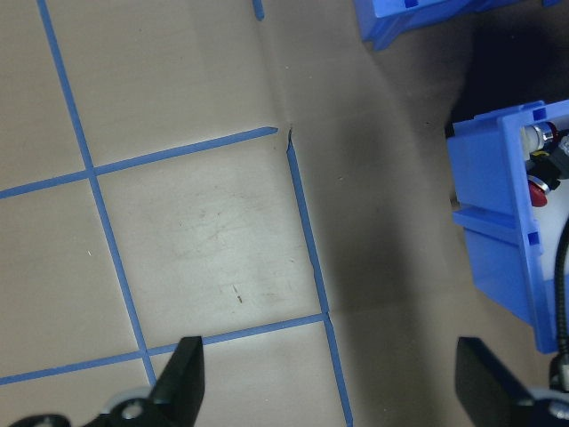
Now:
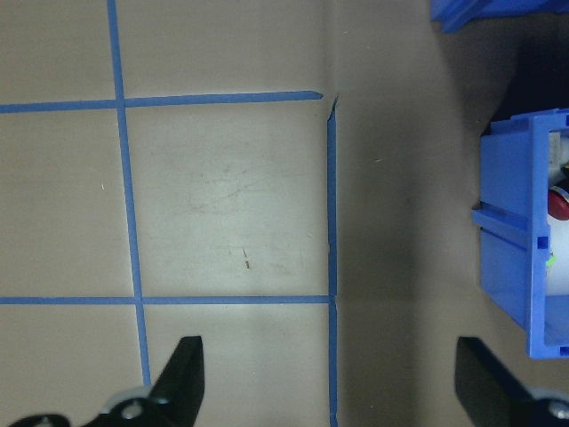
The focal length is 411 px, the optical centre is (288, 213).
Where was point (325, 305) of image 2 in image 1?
[321, 323]
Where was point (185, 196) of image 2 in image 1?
[168, 246]
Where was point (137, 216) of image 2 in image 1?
[127, 274]
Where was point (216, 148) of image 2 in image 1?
[188, 196]
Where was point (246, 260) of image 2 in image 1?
[238, 295]
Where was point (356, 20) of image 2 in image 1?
[294, 54]
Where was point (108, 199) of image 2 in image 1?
[97, 264]
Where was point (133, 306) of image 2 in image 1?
[140, 359]
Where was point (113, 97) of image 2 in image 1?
[83, 168]
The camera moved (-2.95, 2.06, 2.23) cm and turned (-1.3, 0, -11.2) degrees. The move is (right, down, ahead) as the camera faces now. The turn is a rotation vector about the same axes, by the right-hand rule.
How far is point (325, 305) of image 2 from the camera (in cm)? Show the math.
Same point in image 1: (321, 323)
Lens distortion: small
Without the rotation = (321, 323) rotated by (1.3, 0, 11.2) degrees = (300, 317)
Disparity in x = 300 - 325 = -25 px
Pixels from centre = 300 - 288 = 12 px
Depth = (focal length × move right - pixels from centre × move ahead) / disparity = (411 × (-2.95) - 12 × 2.23) / (-25) = (-1212.45 - 26.76) / (-25) = -1239.21 / (-25) = 49.6 cm
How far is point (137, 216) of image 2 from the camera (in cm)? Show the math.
Same point in image 1: (127, 274)
Lens distortion: small
Without the rotation = (127, 274) rotated by (1.3, 0, 11.2) degrees = (120, 232)
Disparity in x = 120 - 137 = -17 px
Pixels from centre = 120 - 288 = -168 px
Depth = (focal length × move right - pixels from centre × move ahead) / disparity = (411 × (-2.95) - (-168) × 2.23) / (-17) = (-1212.45 - (-374.64)) / (-17) = -837.81 / (-17) = 49.3 cm
